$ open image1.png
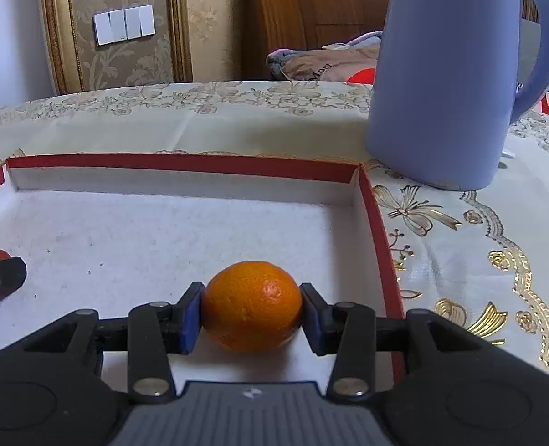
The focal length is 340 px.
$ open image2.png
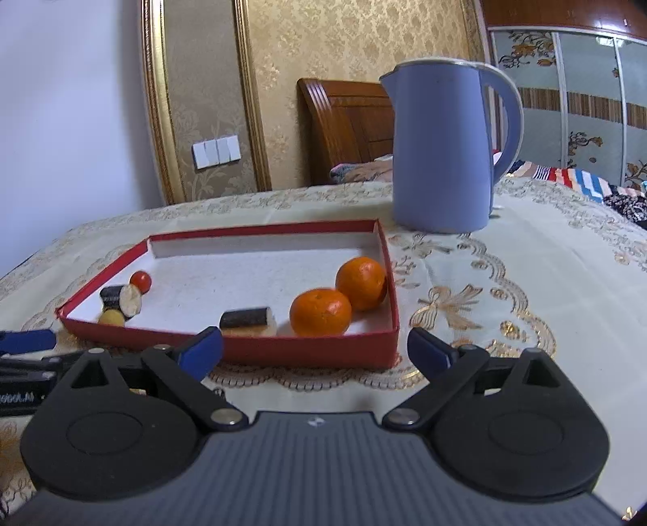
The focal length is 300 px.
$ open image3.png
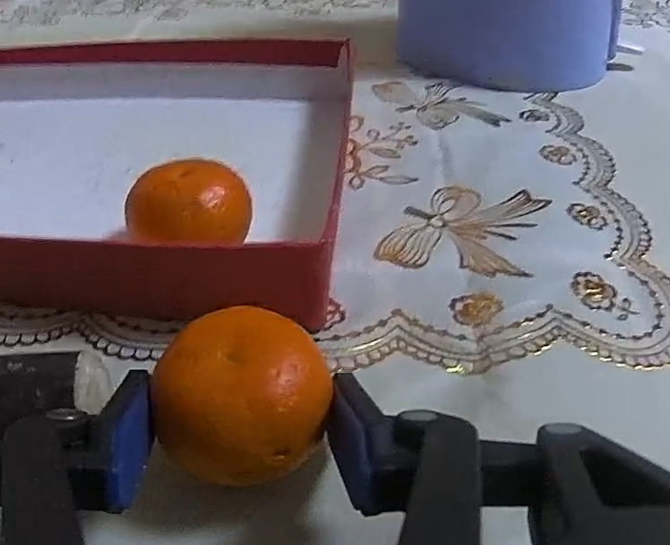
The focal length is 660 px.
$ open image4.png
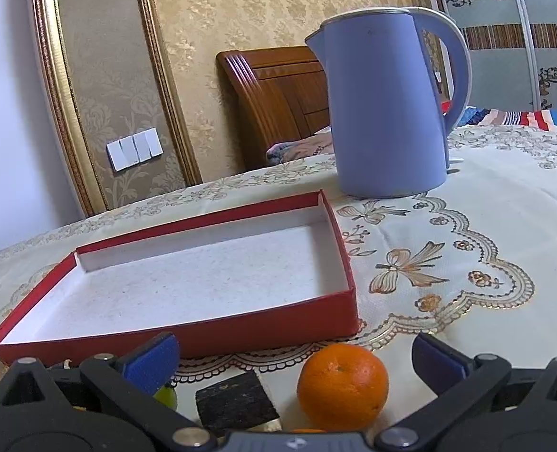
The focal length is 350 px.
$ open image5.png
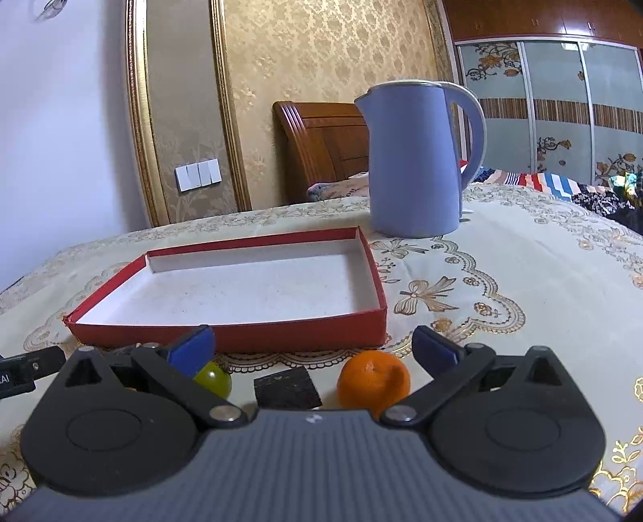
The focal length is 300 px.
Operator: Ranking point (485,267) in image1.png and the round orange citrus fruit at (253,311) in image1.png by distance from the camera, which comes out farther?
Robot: point (485,267) in image1.png
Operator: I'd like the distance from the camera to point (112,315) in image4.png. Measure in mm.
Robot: around 295 millimetres
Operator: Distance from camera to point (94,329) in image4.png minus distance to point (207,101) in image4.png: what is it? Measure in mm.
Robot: around -950 millimetres
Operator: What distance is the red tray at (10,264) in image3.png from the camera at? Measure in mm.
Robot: around 198 millimetres
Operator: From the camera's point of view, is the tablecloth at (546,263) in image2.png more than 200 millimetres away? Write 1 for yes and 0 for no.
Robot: 1
